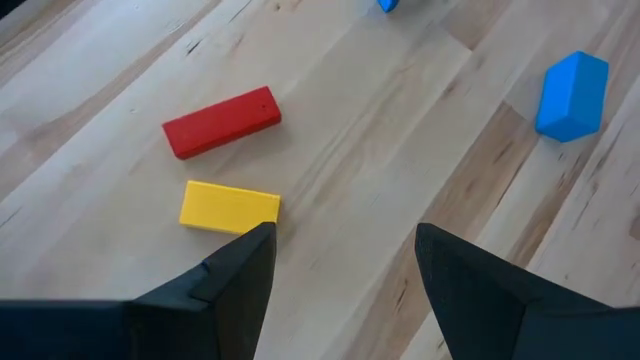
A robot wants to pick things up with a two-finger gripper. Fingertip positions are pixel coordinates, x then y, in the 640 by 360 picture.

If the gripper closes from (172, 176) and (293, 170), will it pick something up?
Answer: No

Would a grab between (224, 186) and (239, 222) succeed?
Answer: No

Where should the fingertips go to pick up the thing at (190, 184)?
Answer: [[225, 249], [239, 174]]

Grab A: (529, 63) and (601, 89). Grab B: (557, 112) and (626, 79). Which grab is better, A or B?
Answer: A

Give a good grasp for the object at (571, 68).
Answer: [[523, 114], [585, 151]]

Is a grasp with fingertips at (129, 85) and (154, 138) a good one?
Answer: No

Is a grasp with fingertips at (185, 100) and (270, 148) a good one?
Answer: Yes

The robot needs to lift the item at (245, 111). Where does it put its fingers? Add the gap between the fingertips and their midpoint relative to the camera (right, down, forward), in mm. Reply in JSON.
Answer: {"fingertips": [[213, 96], [238, 155]], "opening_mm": 47, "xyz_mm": [-68, -40, 229]}

